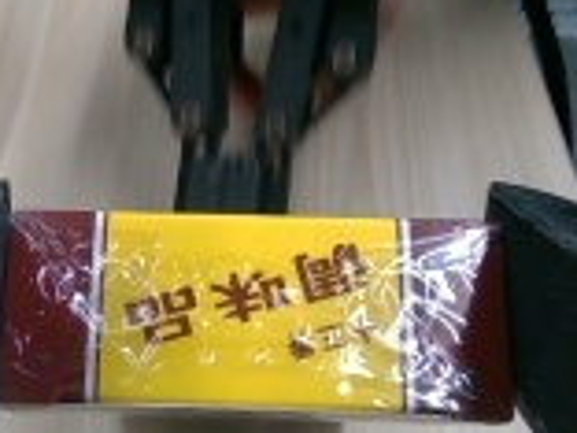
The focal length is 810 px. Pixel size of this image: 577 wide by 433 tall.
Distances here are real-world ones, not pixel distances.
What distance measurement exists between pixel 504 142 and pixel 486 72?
0.122 feet

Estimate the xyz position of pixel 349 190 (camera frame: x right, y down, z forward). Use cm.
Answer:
(1.9, -0.8, 26.3)

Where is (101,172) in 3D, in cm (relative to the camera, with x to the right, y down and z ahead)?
(-6.1, -1.5, 25.8)

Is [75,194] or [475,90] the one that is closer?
[75,194]

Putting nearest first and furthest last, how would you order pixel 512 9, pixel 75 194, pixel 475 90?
1. pixel 75 194
2. pixel 475 90
3. pixel 512 9

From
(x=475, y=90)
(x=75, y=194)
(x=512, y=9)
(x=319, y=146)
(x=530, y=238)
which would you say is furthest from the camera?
(x=512, y=9)

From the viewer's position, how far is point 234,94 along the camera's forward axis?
0.722ft

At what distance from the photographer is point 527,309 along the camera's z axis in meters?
0.091

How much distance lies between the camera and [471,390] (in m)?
0.092

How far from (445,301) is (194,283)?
28 mm

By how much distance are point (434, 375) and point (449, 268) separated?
0.012 metres

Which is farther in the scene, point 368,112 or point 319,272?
point 368,112

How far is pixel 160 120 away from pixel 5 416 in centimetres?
11.7

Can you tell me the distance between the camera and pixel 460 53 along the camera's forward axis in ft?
1.032

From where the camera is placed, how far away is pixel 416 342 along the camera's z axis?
0.303 feet

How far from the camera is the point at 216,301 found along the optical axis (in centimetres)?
9.1

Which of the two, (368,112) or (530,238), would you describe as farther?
(368,112)

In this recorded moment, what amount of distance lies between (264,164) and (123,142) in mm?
98

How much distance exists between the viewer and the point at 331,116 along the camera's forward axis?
0.285 meters

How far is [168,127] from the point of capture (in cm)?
27.4

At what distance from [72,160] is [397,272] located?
188mm

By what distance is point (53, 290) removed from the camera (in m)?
0.089

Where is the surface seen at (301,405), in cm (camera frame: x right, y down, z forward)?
(0.1, 2.1, 9.0)
